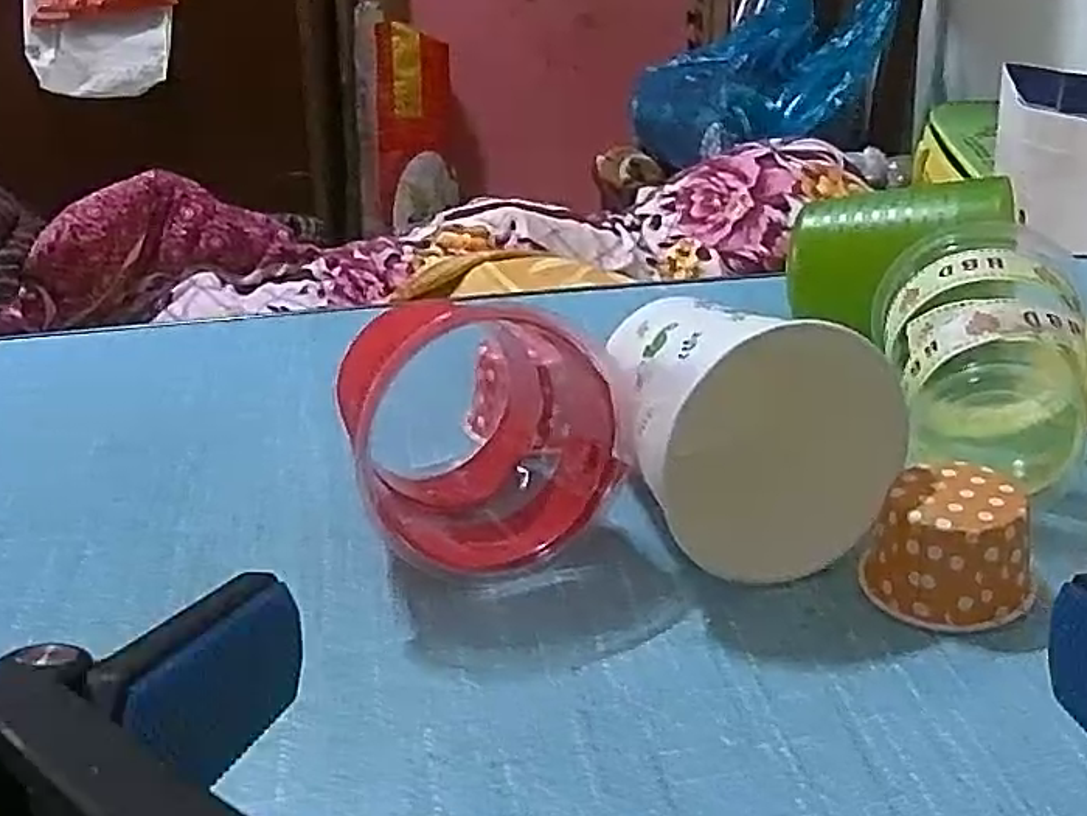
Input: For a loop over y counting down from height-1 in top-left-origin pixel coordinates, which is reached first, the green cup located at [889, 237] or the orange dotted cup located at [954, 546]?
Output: The orange dotted cup
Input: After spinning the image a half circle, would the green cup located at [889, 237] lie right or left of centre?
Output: Left
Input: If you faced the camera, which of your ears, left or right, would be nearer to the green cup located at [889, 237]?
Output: Left
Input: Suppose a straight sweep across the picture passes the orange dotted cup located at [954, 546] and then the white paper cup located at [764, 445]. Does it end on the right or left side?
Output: Left
